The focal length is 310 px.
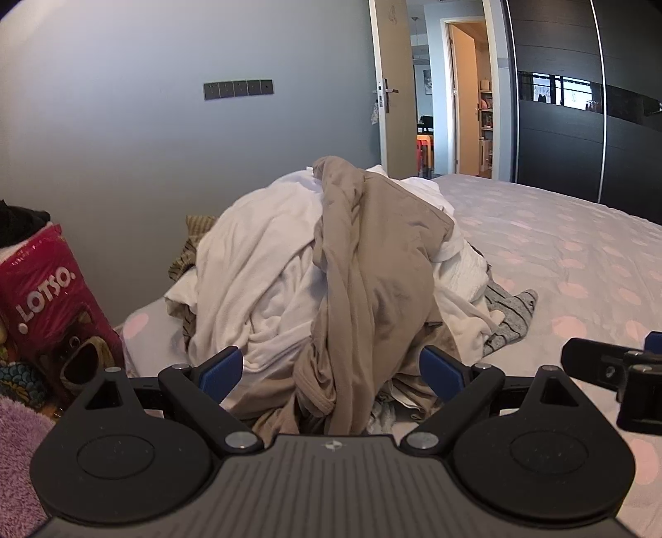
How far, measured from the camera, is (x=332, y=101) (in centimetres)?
146.7

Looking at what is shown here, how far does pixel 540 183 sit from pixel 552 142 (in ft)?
1.148

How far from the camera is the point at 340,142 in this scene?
161.6 centimetres

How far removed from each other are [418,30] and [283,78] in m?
2.400

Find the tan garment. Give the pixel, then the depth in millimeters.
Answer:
[372, 265], 287 millimeters

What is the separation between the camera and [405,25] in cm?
159.6

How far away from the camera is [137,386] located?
8.2 cm

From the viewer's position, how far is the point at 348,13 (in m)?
1.289

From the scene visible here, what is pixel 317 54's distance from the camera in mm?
1294

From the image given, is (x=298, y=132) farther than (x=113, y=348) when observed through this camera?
Yes

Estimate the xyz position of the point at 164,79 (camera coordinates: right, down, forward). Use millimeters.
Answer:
(-640, -744, 875)

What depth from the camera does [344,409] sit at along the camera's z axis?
0.205 metres

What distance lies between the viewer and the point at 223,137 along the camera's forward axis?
1149 mm

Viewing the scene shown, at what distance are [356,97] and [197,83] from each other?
931 millimetres

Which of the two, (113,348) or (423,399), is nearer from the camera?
(423,399)

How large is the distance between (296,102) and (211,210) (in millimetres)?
664

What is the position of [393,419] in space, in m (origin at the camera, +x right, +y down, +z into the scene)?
(0.065, 0.153, 0.301)

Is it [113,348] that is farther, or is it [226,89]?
[226,89]
